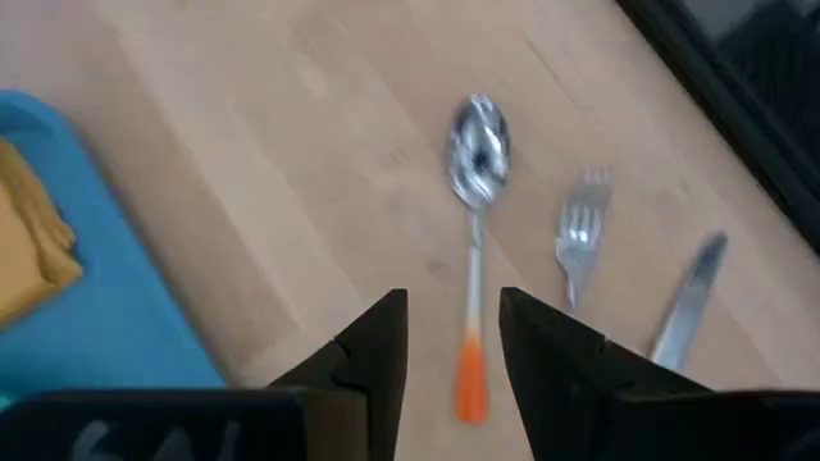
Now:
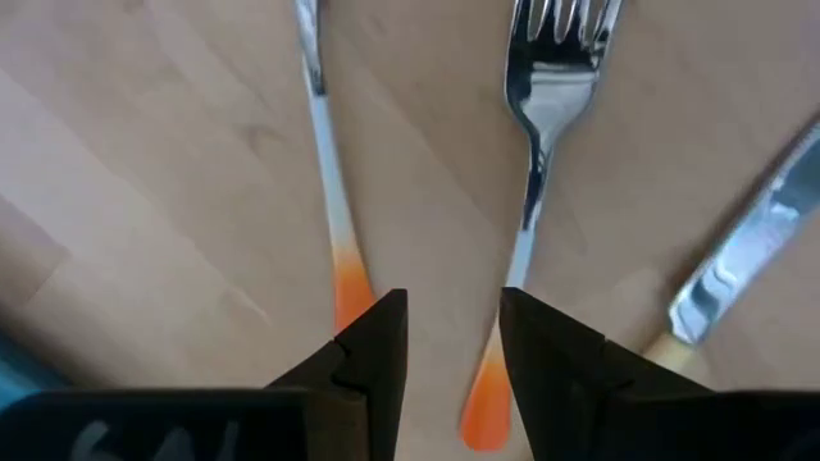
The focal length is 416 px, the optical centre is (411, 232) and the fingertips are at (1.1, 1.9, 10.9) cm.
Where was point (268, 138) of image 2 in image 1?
[442, 268]
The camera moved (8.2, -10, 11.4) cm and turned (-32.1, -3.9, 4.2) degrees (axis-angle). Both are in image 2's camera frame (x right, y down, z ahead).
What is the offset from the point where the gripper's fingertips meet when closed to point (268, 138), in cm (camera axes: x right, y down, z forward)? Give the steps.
In image 1: (442, 268)
Lens distortion: small
Corrected for the turn = (442, 268) rotated by (32.1, 3.9, -4.2) degrees = (470, 14)
Parallax in x = 470 − 268 = 202 px
Pixels from centre = 470 − 411 = 59 px
Depth = (focal length × move right − pixels from centre × move ahead) ÷ parallax = (416 × 8.2 − 59 × 11.4) ÷ 202 = (3411.2 − 672.6) ÷ 202 = 2738.6 ÷ 202 = 13.6 cm
Right of the camera = (x − centre x) × depth ÷ focal length = (268 − 411) × 13.6 ÷ 416 = -4.7 cm
Down from the camera = (y − centre y) × depth ÷ focal length = (138 − 232) × 13.6 ÷ 416 = -3.1 cm
From the fingertips = (right, down, depth) − fingertips = (-4.7, -3.1, 13.6) − (1.1, 1.9, 10.9) = (-5.8, -5.0, 2.7) cm
Would the fingertips close on that exact spot? no
